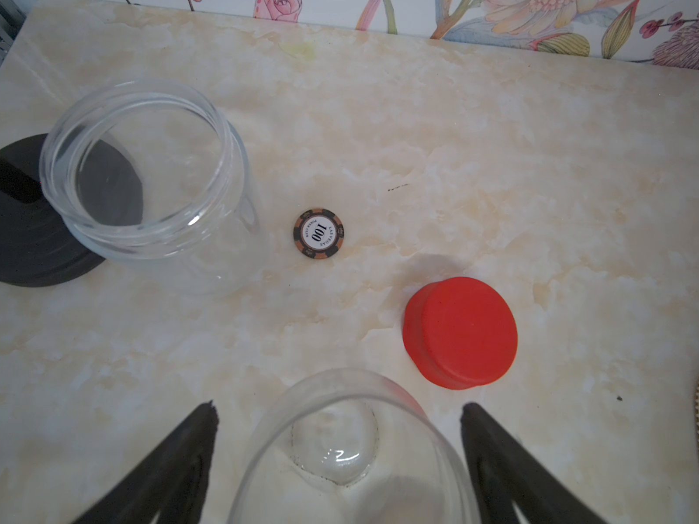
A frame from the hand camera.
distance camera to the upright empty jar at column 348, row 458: 18.7 centimeters.
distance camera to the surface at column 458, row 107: 28.6 centimeters.
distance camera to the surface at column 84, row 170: 13.0 centimeters.
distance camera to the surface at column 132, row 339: 19.3 centimeters.
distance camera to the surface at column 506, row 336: 19.6 centimeters.
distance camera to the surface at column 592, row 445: 20.9 centimeters.
